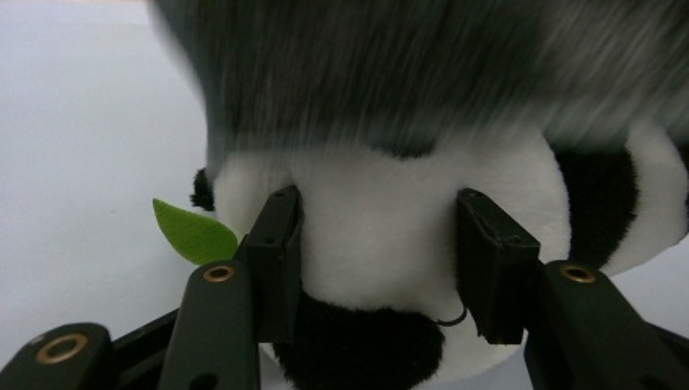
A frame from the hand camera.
the spot at (114, 203) depth (from camera) (millimeters) = 169
measured depth of the green felt leaf at (190, 233) (millimeters) = 124
distance camera to the spot at (80, 85) (millimeters) = 208
camera depth of the spot at (246, 182) (millimeters) = 107
